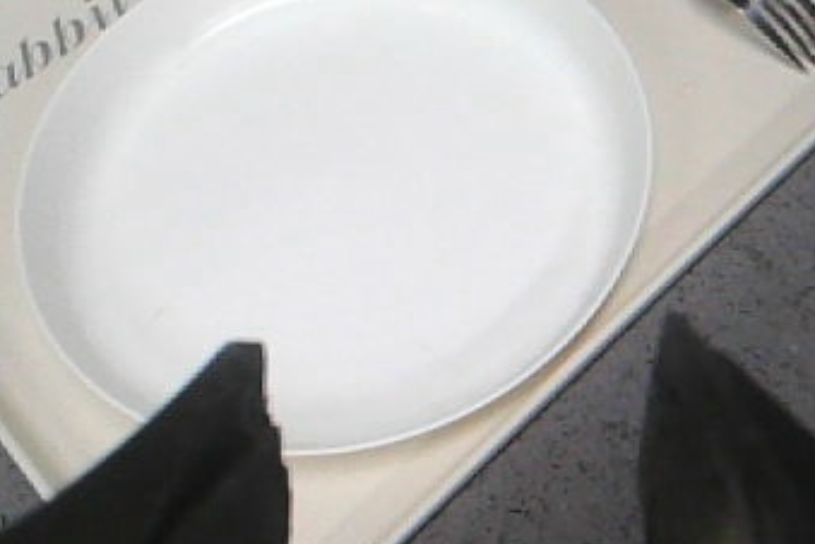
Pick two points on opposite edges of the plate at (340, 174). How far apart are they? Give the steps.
Physical size ~ 18.2 cm
Opposite edges: (50, 105), (625, 261)
Apparent size = sqrt((625 - 50)**2 + (261 - 105)**2) = 596 px
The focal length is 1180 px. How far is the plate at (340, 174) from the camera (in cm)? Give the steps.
Distance from the camera = focal length * physical size / apparent size = 1180 * 18.2 / 596 = 36.0 cm
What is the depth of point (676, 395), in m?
0.112
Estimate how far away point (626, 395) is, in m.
0.313
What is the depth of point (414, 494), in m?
0.301
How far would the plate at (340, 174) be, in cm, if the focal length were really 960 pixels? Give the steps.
Distance from the camera = focal length * physical size / apparent size = 960 * 18.2 / 596 = 29.3 cm
